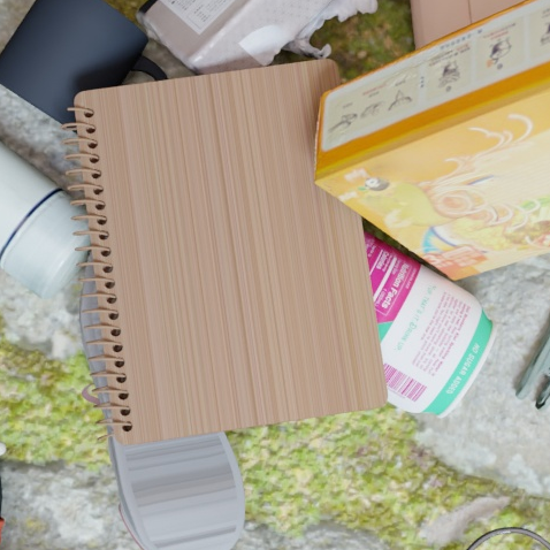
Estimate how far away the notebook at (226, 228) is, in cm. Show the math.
Endpoints: (195, 75), (246, 429)
Physical size ≈ 21.1 cm
Size in the image = √((246 - 195)² + (429 - 75)²) = 358 px
Focal length ≈ 1060 px
Distance = focal length × physical size / size in the image = 1060 × 21.1 / 358 = 62.5 cm
